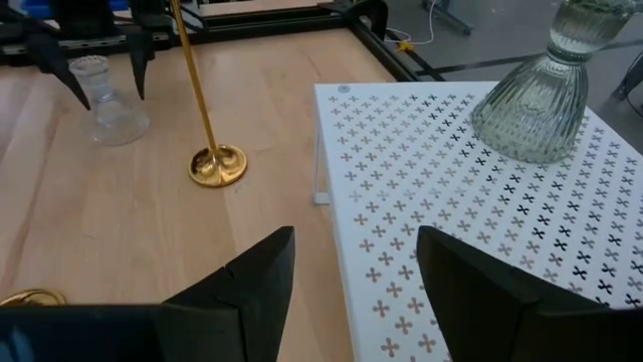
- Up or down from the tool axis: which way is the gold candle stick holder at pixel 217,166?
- The gripper should go down.
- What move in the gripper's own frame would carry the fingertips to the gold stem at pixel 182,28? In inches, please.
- Shift 5.2 in to the left, 3.3 in up and 8.2 in forward.
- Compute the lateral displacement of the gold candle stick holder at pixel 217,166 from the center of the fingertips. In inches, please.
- Around 5.3 in to the left.
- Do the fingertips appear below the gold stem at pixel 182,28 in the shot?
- Yes.
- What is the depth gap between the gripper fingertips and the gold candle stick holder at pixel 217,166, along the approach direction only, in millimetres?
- 267 mm ahead.
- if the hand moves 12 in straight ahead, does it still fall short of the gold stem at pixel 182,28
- no
